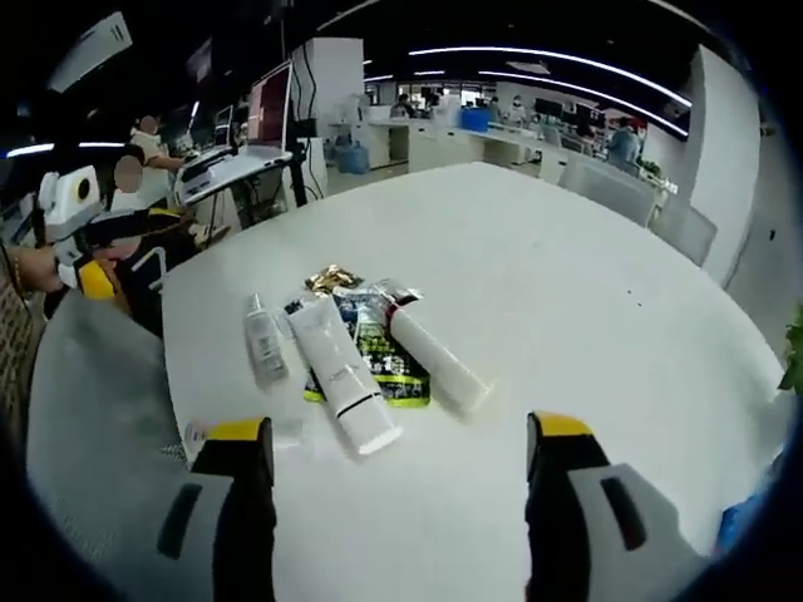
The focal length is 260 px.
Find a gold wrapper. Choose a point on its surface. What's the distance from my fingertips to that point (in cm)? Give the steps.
Where the fingertips would meet: pixel (421, 407), depth ≈ 12.8 cm
Gold wrapper: pixel (321, 282), depth ≈ 35.4 cm
Forward = object depth - fingertip depth = 35.4 - 12.8 = 22.6 cm
Right of the fingertips ≈ -11.8 cm
Down from the fingertips ≈ -7.9 cm
Straight-line distance = sqrt(forward^2 + right^2 + down^2) = sqrt(22.6^2 + (-11.8)^2 + (-7.9)^2) = 26.7 cm
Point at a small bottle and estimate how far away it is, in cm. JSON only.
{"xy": [260, 329], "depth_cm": 25.3}
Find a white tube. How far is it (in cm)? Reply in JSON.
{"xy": [353, 394], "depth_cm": 19.8}
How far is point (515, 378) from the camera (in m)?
0.239
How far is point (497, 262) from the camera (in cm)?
39.1
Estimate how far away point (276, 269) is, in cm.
38.8
